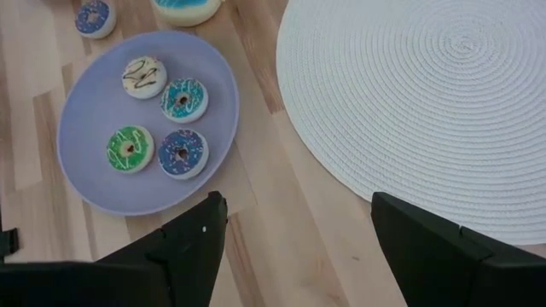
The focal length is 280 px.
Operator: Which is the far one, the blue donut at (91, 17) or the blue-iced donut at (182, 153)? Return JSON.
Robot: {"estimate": "blue donut"}
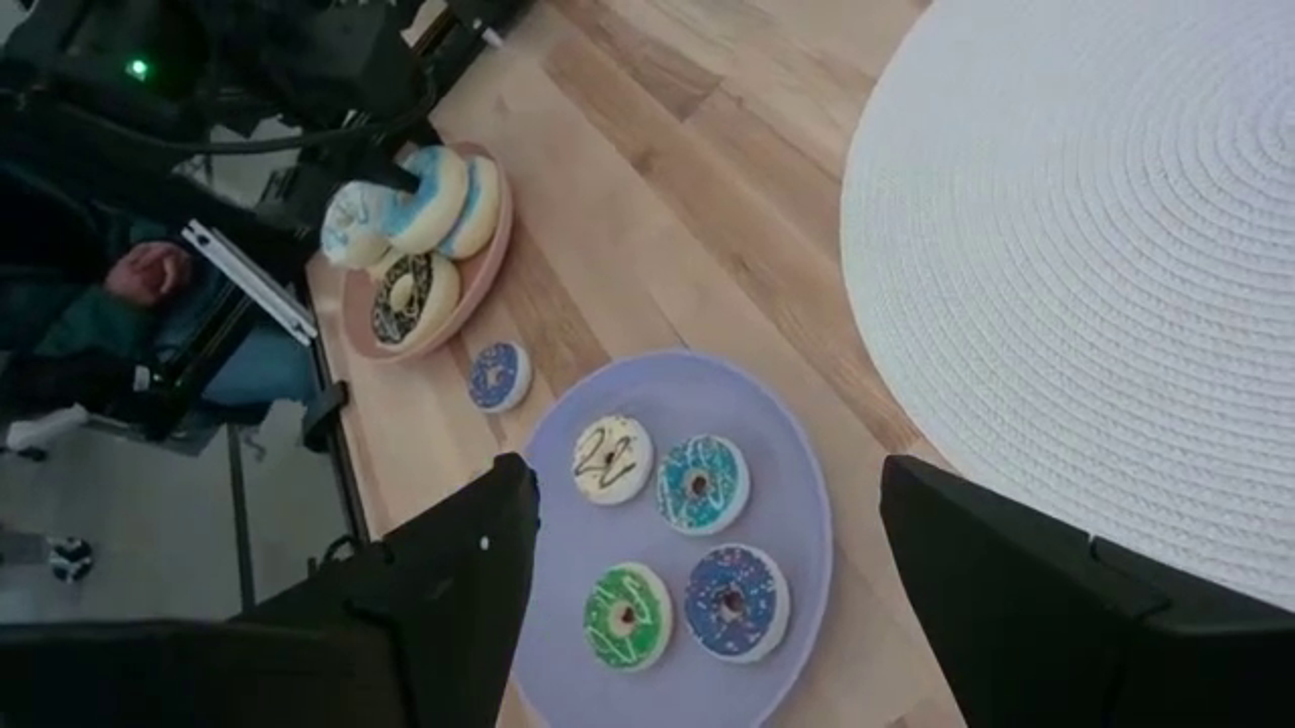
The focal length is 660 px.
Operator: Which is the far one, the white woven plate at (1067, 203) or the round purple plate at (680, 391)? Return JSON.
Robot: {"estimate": "round purple plate"}
